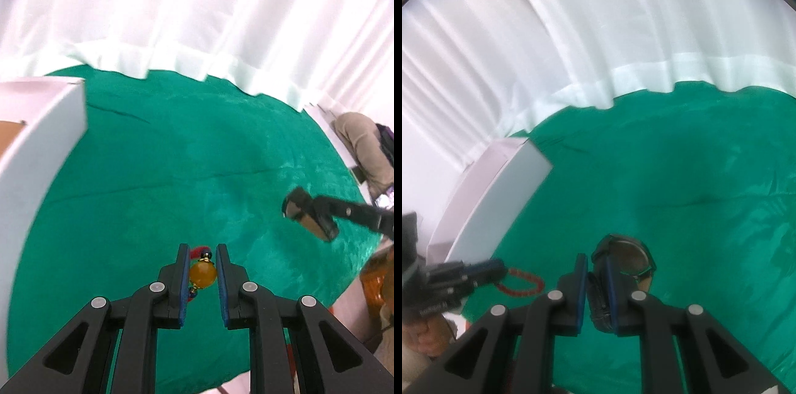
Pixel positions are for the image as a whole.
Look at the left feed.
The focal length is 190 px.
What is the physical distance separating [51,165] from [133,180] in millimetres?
126

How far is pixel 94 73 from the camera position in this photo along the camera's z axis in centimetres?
37.9

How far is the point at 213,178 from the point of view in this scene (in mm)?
311

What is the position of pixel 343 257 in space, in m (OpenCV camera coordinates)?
(0.313, 0.127, 0.308)

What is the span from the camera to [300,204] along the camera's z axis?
0.623 ft

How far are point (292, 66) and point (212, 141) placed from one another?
46.2 cm

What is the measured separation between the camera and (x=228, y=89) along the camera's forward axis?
508 millimetres

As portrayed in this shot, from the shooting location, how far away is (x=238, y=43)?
43.3cm

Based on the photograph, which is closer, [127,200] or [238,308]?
[238,308]

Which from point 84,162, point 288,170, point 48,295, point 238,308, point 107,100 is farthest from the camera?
point 288,170

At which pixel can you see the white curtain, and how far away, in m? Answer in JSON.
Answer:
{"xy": [203, 41], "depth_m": 0.394}

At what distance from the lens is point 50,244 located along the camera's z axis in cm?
18.4

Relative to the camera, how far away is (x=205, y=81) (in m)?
0.49

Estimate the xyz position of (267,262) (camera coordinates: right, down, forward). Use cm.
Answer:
(10.5, 9.6, 26.0)

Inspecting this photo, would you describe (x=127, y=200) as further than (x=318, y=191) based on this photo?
No

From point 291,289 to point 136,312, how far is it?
265mm

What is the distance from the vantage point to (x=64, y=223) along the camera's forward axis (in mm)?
204

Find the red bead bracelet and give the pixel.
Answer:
(203,271)

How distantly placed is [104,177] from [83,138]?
0.315ft
